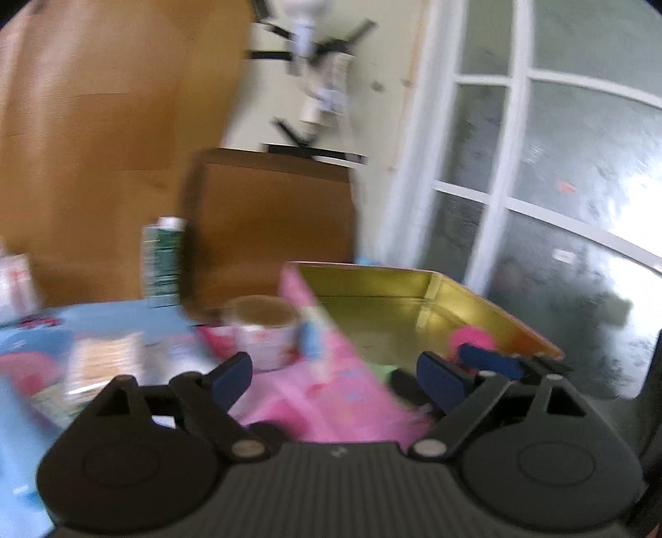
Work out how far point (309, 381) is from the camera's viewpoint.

31.3 centimetres.

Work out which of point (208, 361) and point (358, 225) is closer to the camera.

Point (208, 361).

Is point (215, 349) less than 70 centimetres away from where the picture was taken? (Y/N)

Y.

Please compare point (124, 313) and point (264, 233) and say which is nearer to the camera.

Point (124, 313).

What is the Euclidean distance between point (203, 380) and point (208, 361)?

24.3 centimetres.

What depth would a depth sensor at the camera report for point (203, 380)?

9.4 centimetres.

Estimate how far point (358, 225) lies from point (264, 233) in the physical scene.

24.0 centimetres.

